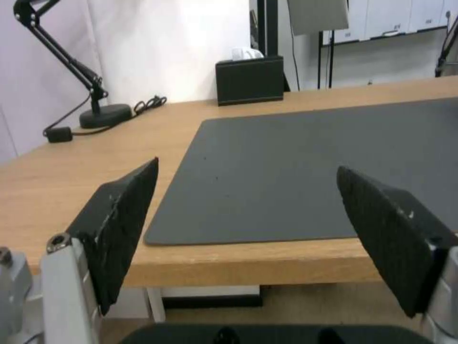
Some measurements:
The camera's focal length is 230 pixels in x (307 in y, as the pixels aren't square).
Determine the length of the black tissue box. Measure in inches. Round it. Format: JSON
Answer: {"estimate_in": 8}
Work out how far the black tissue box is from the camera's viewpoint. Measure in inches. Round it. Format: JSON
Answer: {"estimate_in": 27}
